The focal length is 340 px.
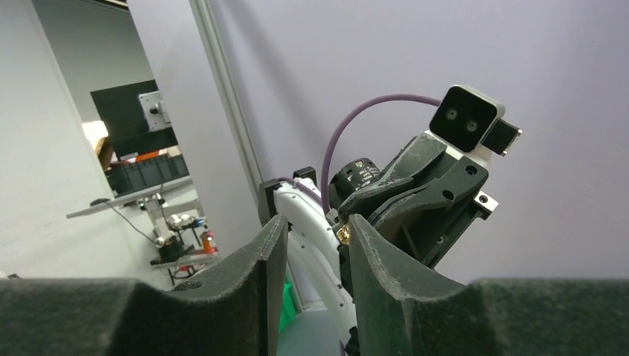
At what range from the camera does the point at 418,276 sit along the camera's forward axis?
0.078m

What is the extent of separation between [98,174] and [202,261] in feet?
5.998

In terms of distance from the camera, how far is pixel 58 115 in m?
2.585

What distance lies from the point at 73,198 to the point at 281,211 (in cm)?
271.7

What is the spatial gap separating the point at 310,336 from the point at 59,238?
250.4cm

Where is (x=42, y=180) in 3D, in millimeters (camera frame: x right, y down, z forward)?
(-1925, 17, 2384)

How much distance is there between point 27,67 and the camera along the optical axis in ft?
8.064

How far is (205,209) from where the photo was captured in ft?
3.477

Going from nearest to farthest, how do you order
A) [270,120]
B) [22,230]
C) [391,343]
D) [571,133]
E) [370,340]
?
[391,343]
[370,340]
[571,133]
[270,120]
[22,230]

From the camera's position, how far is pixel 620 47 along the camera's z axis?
1.735 feet

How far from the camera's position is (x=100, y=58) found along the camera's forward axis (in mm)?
3014

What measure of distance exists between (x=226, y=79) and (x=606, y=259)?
2.749ft

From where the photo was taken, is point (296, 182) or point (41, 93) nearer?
point (296, 182)

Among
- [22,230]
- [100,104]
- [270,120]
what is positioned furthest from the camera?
[22,230]

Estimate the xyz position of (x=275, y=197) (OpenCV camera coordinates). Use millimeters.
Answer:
(-59, 30, 510)

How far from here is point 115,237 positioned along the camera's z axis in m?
2.816

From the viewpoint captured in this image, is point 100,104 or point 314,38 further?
point 100,104

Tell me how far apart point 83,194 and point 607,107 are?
10.219ft

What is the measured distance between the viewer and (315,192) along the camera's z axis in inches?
19.39

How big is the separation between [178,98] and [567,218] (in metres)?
1.000

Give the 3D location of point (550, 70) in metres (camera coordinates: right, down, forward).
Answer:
(0.403, -0.183, 0.563)

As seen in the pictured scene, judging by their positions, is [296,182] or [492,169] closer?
[296,182]

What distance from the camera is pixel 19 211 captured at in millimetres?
2228
